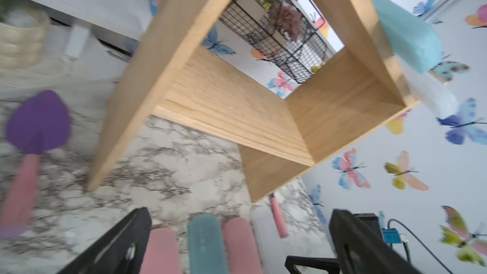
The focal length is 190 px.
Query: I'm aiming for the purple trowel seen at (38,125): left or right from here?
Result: left
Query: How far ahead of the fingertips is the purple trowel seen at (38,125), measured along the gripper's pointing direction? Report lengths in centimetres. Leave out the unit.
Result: 19.8
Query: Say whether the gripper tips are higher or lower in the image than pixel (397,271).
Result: higher
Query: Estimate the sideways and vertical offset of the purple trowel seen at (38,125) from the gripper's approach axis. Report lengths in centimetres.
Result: 31.6 to the left and 7.0 down
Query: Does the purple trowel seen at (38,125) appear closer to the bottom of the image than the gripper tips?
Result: no
